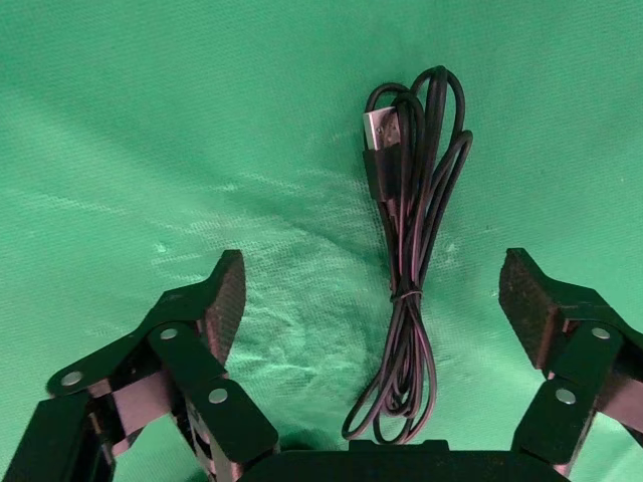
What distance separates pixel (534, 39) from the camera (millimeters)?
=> About 140 mm
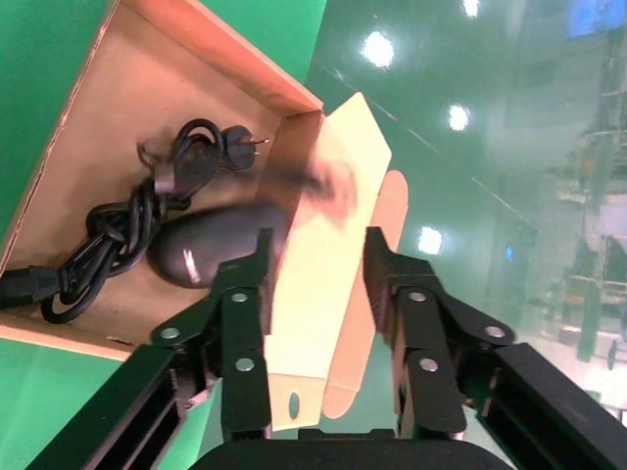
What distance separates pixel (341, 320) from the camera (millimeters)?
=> About 456 mm
